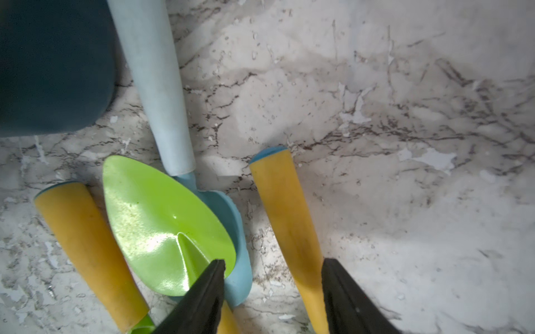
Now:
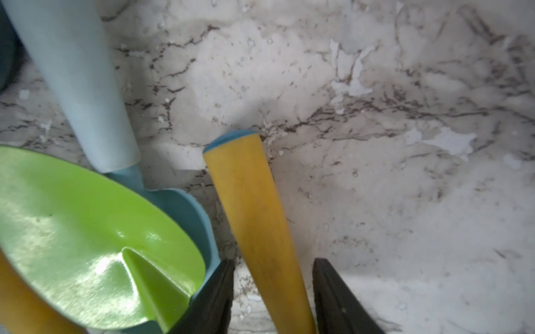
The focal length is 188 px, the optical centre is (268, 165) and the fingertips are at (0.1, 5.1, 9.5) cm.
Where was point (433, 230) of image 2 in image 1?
[424, 231]
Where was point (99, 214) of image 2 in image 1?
[166, 206]
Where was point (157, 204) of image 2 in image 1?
[205, 202]
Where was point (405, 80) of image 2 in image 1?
[397, 112]
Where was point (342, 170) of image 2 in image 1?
[348, 179]
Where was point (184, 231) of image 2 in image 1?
[222, 225]
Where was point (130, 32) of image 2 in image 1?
[193, 76]
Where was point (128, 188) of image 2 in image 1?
[187, 188]
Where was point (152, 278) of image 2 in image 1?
[196, 259]
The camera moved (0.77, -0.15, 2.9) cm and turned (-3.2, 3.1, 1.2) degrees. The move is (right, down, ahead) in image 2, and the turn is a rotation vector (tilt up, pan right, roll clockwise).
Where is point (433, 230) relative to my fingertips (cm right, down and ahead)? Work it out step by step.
In image 1: (424, 231)
Lens distortion: small
With the camera's turn undone = (424, 231) rotated by (3.2, -3.1, -1.2) degrees = (406, 214)
Shift in x = 406 − 433 = -27 px
Pixels from centre = 406 − 268 = 138 px
Depth = (focal length × move right − pixels from centre × move ahead) / shift = (188 × 0.77 − 138 × 2.9) / (-27) = (144.76 − 400.2) / (-27) = -255.44 / (-27) = 9.5 cm
Right of the camera ≈ 8.4 cm
Down from the camera ≈ 3.0 cm
Offset = (right, down, depth) − fingertips = (8.4, 3.0, 9.5) − (0.1, 5.1, 9.5) = (8.3, -2.1, 0.0) cm
Between the fingers? no
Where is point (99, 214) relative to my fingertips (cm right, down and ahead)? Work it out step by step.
In image 1: (166, 206)
Lens distortion: small
With the camera's turn undone = (166, 206) rotated by (3.2, -3.1, -1.2) degrees = (154, 198)
Shift in x = 154 − 99 = 55 px
Pixels from centre = 154 − 268 = -114 px
Depth = (focal length × move right − pixels from centre × move ahead) / shift = (188 × 0.77 − (-114) × 2.9) / 55 = (144.76 − (-330.6)) / 55 = 475.36 / 55 = 8.6 cm
Right of the camera ≈ -7.8 cm
Down from the camera ≈ 2.1 cm
Offset = (right, down, depth) − fingertips = (-7.8, 2.1, 8.6) − (0.1, 5.1, 9.5) = (-7.9, -3.0, -0.9) cm
Between the fingers? no
